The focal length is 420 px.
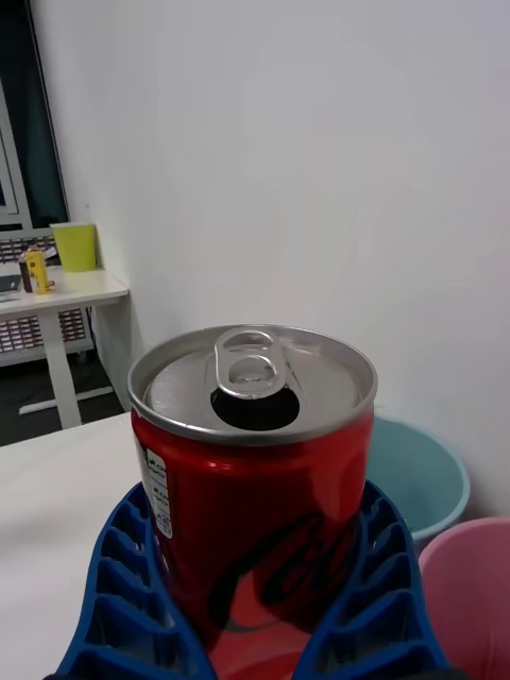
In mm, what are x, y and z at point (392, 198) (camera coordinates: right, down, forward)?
(124, -127, 364)

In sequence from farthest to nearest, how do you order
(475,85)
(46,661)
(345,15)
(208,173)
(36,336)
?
1. (36,336)
2. (208,173)
3. (46,661)
4. (345,15)
5. (475,85)

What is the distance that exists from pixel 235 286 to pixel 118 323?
1367 millimetres

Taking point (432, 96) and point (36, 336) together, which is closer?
point (432, 96)

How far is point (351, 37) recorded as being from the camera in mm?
368

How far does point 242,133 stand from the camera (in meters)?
0.58

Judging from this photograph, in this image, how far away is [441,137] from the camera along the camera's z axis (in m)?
0.31

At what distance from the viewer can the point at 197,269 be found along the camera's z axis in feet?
2.77

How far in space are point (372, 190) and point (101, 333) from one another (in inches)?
97.02

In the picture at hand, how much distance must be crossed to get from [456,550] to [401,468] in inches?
5.03

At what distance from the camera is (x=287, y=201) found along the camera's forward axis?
1.678 feet

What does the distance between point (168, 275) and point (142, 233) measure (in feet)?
0.72

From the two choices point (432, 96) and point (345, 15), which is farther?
point (345, 15)

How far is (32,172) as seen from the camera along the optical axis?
116.68 inches

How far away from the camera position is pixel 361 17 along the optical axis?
1.164ft

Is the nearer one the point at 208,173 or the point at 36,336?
the point at 208,173

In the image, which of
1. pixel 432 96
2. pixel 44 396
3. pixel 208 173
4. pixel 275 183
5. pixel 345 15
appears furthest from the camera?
pixel 44 396

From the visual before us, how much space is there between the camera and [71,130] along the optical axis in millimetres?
1998

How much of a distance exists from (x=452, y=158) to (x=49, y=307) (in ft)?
4.84

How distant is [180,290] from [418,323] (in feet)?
2.28

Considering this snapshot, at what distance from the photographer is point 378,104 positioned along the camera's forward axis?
1.168ft

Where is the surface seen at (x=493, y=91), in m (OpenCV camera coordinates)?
(0.159, -0.165, 0.270)

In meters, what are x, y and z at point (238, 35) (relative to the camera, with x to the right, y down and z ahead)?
(-0.016, -0.400, 0.536)
